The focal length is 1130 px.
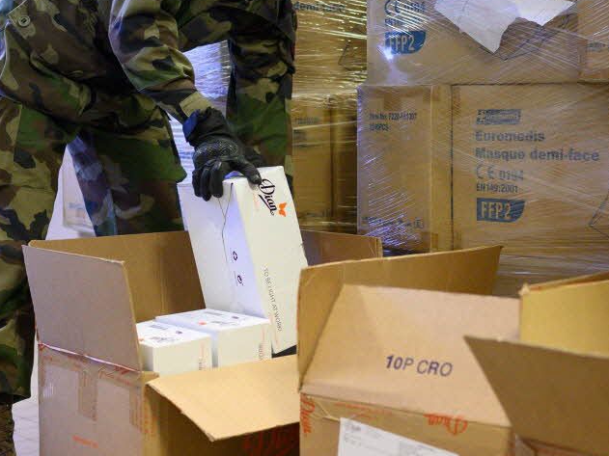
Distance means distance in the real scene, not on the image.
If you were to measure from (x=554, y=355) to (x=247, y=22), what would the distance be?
125 cm

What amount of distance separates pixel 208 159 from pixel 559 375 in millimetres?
906

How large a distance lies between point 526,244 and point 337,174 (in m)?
0.61

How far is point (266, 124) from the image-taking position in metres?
2.34

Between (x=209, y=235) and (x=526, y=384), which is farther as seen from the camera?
(x=209, y=235)

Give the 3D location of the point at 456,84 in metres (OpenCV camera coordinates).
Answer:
(0.30, -0.28, 2.21)

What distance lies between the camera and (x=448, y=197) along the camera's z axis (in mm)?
2234

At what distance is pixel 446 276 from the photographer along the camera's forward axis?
78.8 inches

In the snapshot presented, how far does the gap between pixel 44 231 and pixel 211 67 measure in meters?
0.56

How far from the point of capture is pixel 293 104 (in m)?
2.53

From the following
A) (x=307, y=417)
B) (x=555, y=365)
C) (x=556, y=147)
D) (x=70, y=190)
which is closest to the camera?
(x=555, y=365)

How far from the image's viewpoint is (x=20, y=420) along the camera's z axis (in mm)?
2829

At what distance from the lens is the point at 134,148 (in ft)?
7.99

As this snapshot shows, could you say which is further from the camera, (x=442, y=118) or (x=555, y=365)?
(x=442, y=118)

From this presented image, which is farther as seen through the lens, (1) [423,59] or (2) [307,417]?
(1) [423,59]

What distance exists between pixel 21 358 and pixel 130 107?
0.56 meters

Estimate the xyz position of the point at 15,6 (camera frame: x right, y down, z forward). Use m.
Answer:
(-0.58, -0.45, 2.28)

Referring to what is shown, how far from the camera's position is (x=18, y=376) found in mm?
2292

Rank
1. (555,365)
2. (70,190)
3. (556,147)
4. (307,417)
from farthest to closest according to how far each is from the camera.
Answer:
(70,190) → (556,147) → (307,417) → (555,365)

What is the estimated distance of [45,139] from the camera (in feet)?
7.52

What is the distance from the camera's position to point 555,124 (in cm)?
208

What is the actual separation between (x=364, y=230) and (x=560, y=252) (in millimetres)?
457

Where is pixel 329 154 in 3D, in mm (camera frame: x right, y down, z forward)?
(58, -168, 2587)
